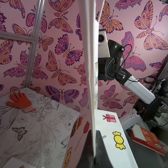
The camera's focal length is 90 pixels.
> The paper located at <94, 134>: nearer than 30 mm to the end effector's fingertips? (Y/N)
Y
